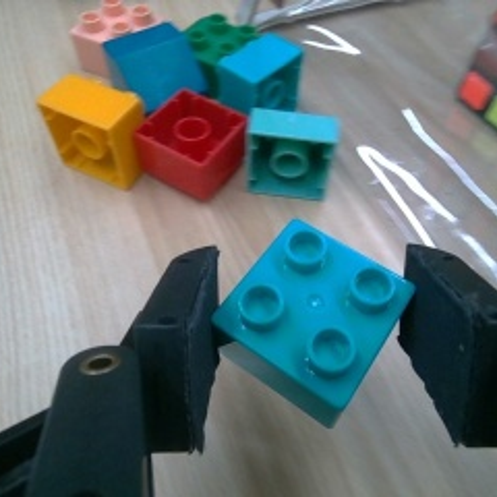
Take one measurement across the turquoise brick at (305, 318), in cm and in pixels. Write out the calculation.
Actual size: about 3.1 cm
Edge pixels: (266, 381), (349, 249)
Size in the image = sqrt((349 - 266)^2 + (381 - 249)^2) = 156 px
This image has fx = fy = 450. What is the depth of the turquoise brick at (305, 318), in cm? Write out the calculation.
Distance from the camera = focal length * actual size / size in the image = 450 * 3.1 / 156 = 8.9 cm
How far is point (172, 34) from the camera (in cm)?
18.3
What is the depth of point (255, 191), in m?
0.181
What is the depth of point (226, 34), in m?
0.207
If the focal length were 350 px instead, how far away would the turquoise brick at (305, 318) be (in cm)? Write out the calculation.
Distance from the camera = focal length * actual size / size in the image = 350 * 3.1 / 156 = 7.0 cm
